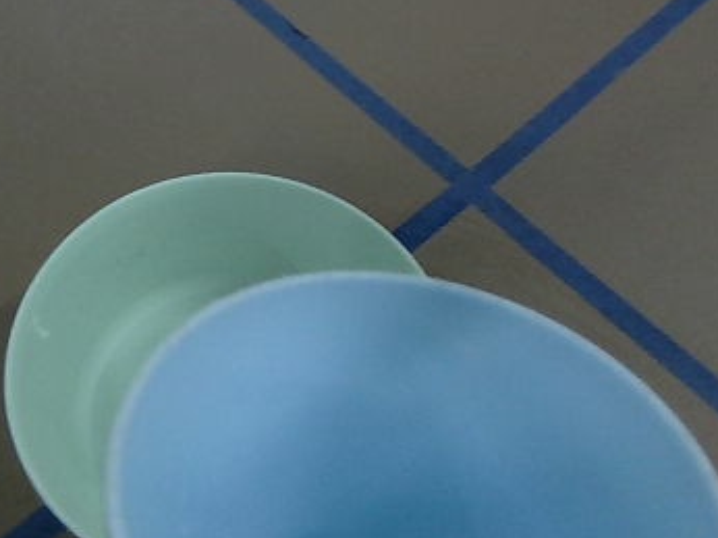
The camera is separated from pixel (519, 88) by 37.3 cm.
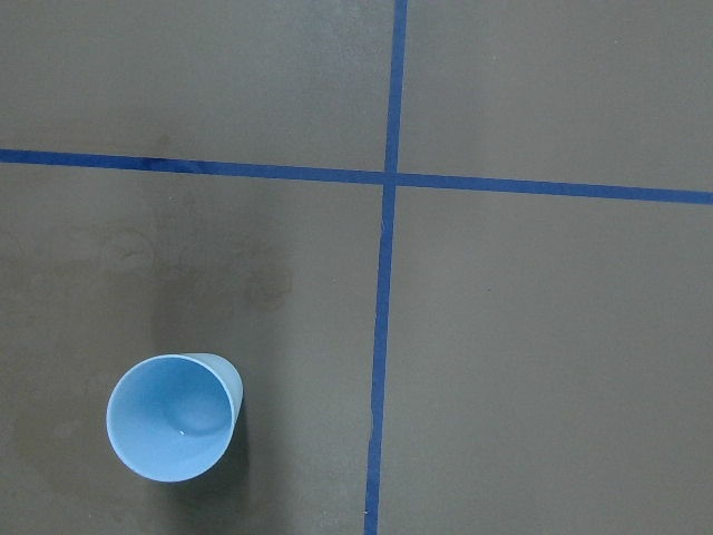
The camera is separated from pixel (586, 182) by 41.4 cm.
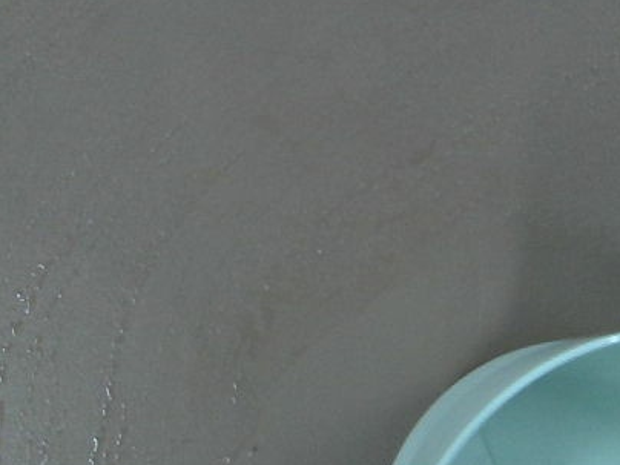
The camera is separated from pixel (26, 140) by 18.8 cm.
